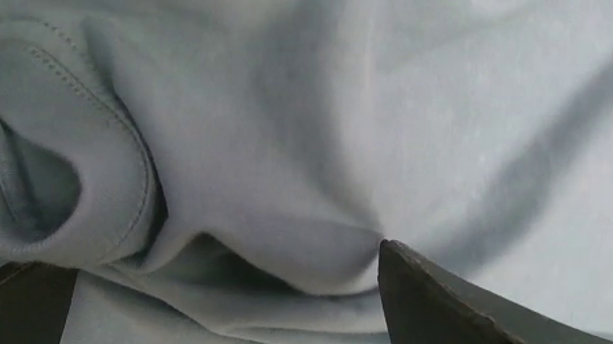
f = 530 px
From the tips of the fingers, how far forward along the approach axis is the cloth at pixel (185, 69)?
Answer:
About 2.5 cm along the axis.
